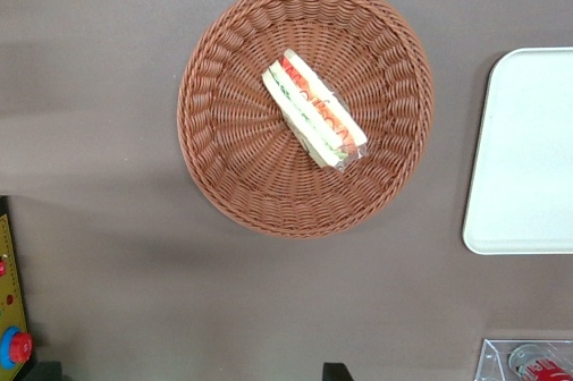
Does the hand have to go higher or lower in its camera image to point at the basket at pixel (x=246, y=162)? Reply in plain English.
Camera frame says up.
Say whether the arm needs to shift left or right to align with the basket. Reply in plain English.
Right!
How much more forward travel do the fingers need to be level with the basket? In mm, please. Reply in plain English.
Around 424 mm to go.
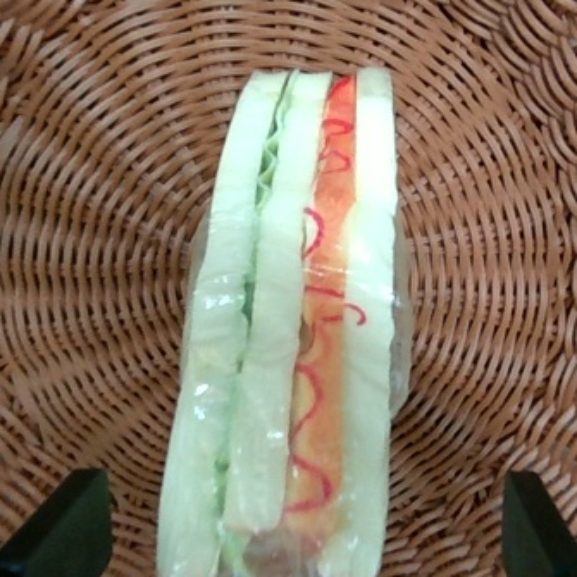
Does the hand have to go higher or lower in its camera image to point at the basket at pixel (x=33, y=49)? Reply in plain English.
Camera frame says up.
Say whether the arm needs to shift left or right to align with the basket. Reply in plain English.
Left!
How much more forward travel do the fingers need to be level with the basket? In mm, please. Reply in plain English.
Around 83 mm to go.
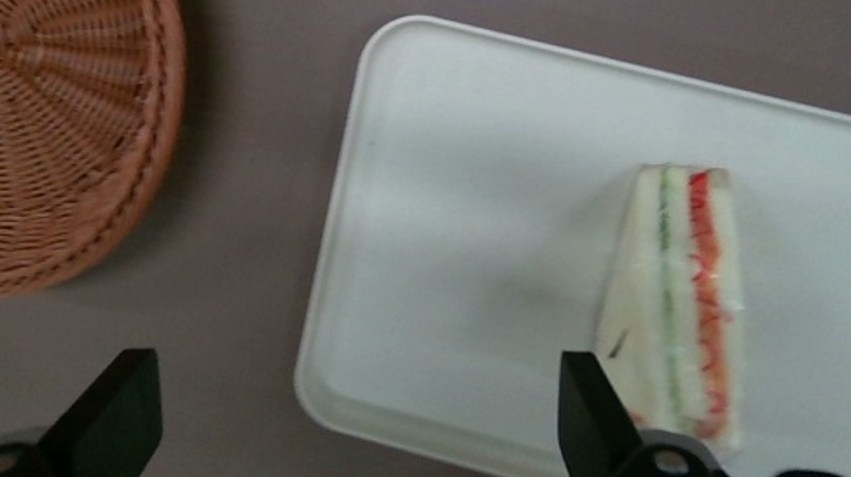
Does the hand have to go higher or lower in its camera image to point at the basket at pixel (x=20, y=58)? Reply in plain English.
Camera frame says up.
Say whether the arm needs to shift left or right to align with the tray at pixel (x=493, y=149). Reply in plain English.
Right!
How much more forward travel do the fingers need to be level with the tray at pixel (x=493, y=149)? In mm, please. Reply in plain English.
Around 235 mm to go.
